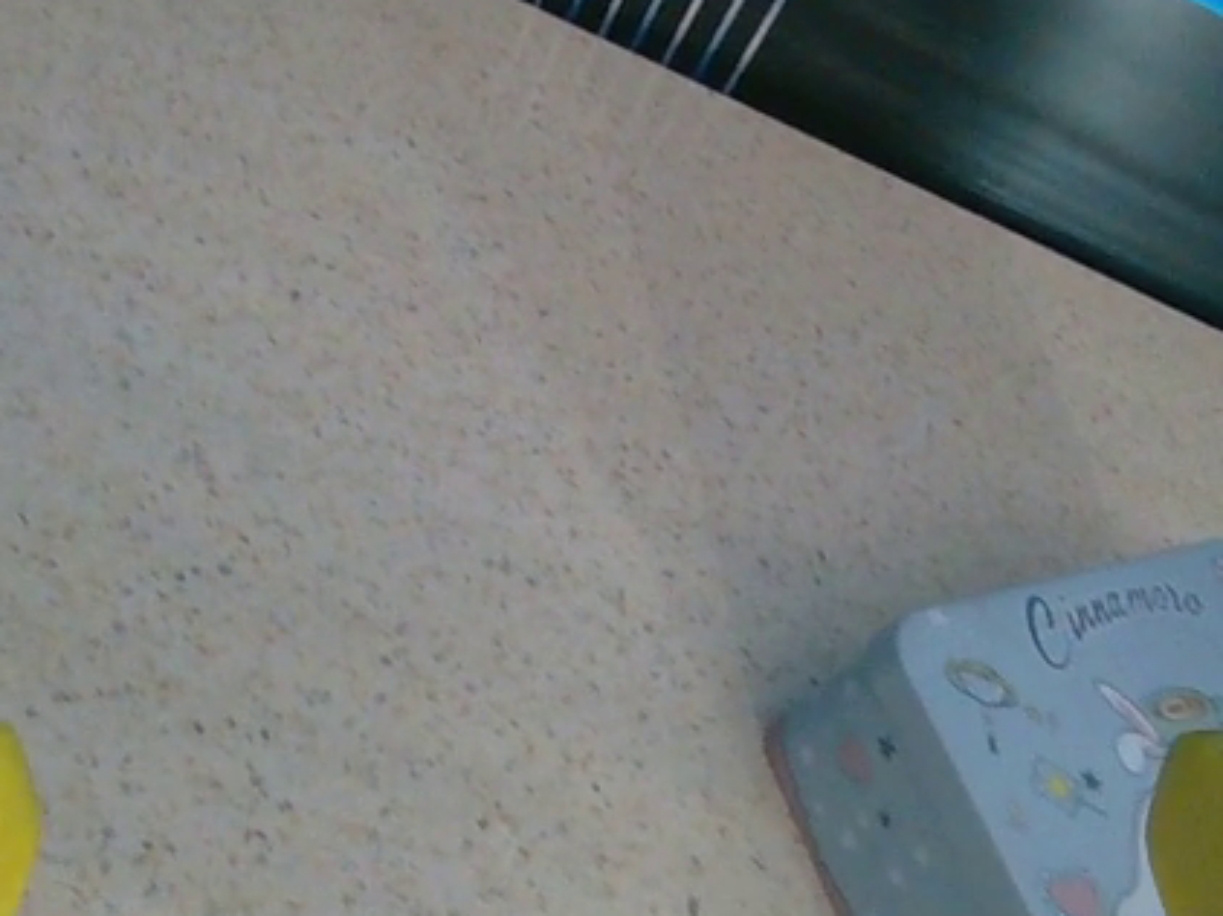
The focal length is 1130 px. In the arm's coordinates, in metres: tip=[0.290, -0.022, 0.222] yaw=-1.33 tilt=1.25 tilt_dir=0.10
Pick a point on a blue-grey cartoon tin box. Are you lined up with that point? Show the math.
Blue-grey cartoon tin box: at (969, 772)
Spot straight below the gripper: below the image
Error right in the image: about 0.161 m
Error up in the image: about 0.082 m
Image right, in the arm's axes = (cos(yaw), sin(yaw)) = (cos(-1.33), sin(-1.33)) = (0.238, -0.971)
Image up, in the arm's axes = (-sin(yaw), cos(yaw)) = (0.971, 0.238)
Move = error right * image right + error up * image up = 0.161 * (0.238, -0.971) + 0.082 * (0.971, 0.238) = (0.118, -0.137) m
New position = tip + move = (0.290, -0.022) + (0.118, -0.137) = (0.408, -0.159) m
Length of the move = sqrt(0.118^2 + (-0.137)^2) = 0.181 m
Lined up (within 0.02 m)? 0.181 >= 0.02, so no
